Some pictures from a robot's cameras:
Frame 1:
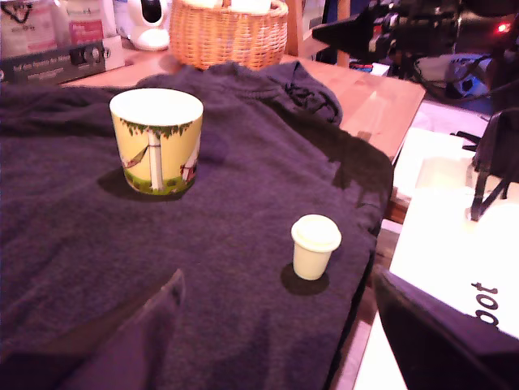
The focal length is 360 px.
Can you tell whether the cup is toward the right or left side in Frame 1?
left
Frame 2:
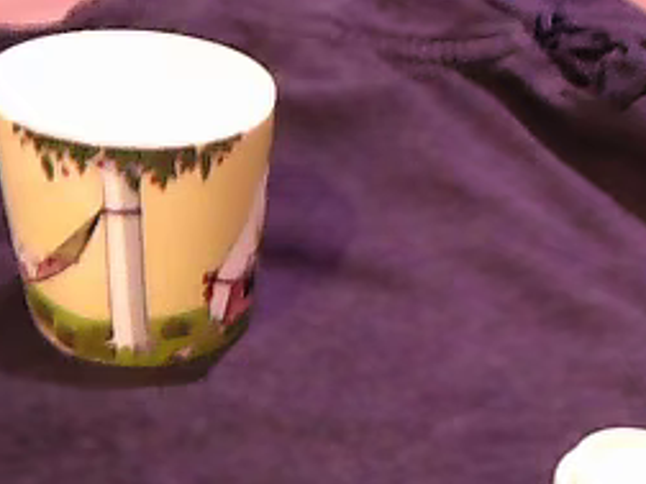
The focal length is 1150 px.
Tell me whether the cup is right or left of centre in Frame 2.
left
